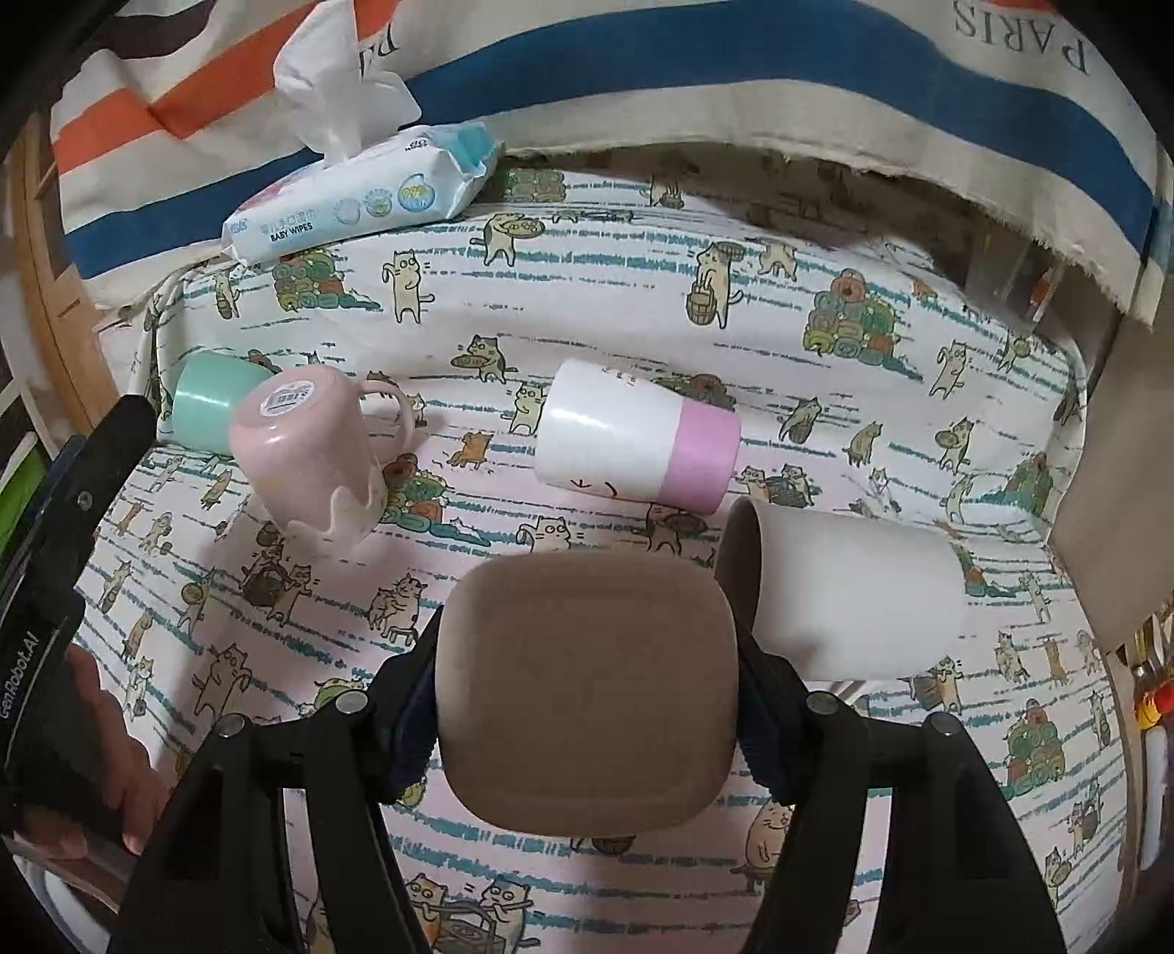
### How much jaw opening does the white mug at (613, 432) require?
Close to 6.7 cm.

### Please estimate how far the cat-print cloth at (878, 398) lies from the wipes pack at (376, 177).
Estimated: 38.0 cm.

### what length is the white mug at (613, 432)
around 10.5 cm

